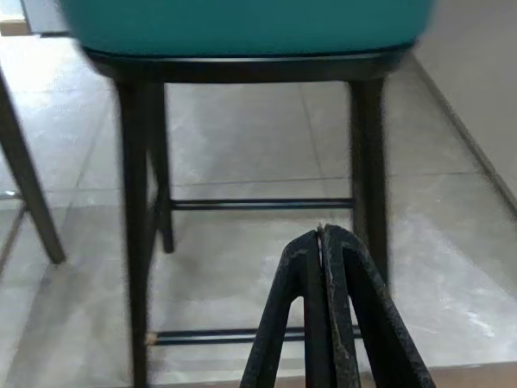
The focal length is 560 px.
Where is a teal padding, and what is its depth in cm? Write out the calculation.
Pixel: (154, 3)
Edges: (61, 4), (431, 4)
Apparent size = 431 − 61 = 370 px
Real size ≈ 34.6 cm
Depth = focal length × real size / apparent size = 560 × 34.6 / 370 = 52.4 cm
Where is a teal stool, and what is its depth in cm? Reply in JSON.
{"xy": [195, 18], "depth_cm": 49.8}
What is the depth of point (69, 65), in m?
1.957
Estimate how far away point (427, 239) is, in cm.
118.8
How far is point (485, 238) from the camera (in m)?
1.187
